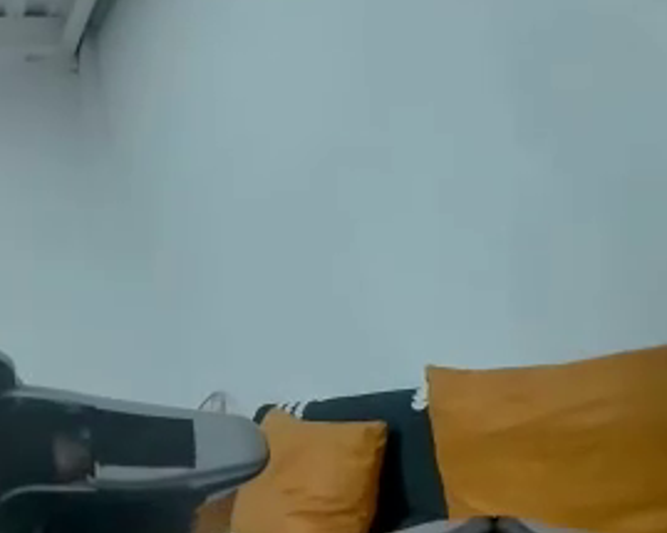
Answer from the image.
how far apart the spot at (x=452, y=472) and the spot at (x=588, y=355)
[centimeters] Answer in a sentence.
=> Between the spot at (x=452, y=472) and the spot at (x=588, y=355), the distance is 31 cm.
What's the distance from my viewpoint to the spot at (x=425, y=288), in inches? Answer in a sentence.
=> From the lens, the spot at (x=425, y=288) is about 30 in away.
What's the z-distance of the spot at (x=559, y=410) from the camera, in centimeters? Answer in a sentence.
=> The depth of the spot at (x=559, y=410) is 39 cm.
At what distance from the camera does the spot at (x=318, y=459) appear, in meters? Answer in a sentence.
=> The spot at (x=318, y=459) is at a depth of 0.78 m.
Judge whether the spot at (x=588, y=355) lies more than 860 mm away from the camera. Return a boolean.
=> False
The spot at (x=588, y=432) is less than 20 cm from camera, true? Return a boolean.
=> False
